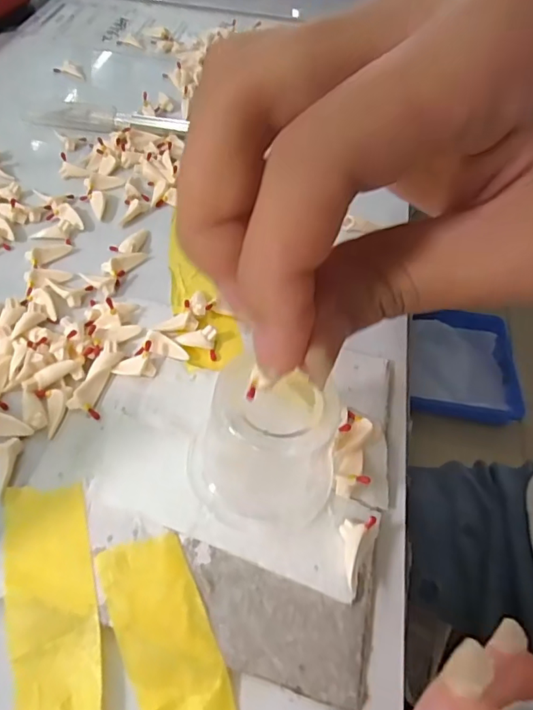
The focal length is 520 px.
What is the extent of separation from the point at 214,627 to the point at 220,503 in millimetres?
26

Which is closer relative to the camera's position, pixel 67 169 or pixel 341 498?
pixel 341 498

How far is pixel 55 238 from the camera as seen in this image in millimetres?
184

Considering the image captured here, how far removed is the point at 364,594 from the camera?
0.432 ft

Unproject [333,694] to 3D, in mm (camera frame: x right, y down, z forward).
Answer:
(13, 71, 120)

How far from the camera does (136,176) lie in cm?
21.0

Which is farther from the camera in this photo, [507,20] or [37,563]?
[37,563]

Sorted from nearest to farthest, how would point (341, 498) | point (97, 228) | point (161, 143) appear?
point (341, 498), point (97, 228), point (161, 143)

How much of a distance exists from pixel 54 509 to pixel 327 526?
6.9 centimetres

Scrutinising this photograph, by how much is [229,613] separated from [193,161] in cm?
10.0

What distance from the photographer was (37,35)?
273mm

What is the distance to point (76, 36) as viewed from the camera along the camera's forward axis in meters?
0.28

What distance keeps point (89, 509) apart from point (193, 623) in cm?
3.7

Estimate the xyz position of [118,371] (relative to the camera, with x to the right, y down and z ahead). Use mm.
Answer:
(-46, 4, 155)

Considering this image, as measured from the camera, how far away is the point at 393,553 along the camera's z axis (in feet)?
0.46

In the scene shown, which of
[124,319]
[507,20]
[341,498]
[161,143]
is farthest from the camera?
[161,143]

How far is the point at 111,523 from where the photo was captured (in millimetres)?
131

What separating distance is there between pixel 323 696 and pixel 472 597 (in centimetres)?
18.8

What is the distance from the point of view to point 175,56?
27.0 centimetres

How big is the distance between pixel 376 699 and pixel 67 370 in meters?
0.11

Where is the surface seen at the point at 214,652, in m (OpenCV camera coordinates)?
(-0.012, 0.064, 0.120)

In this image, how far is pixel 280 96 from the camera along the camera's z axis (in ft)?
0.30
